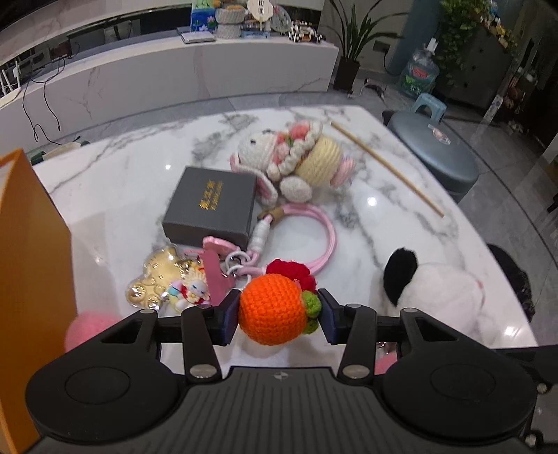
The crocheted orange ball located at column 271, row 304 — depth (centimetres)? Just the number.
12.3
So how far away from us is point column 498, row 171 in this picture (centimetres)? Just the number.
143.3
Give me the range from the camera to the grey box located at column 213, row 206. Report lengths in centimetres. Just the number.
21.9
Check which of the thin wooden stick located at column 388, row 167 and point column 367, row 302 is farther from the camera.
thin wooden stick located at column 388, row 167
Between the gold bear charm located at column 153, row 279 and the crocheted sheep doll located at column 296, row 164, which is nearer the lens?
gold bear charm
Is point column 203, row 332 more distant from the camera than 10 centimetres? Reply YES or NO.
NO.
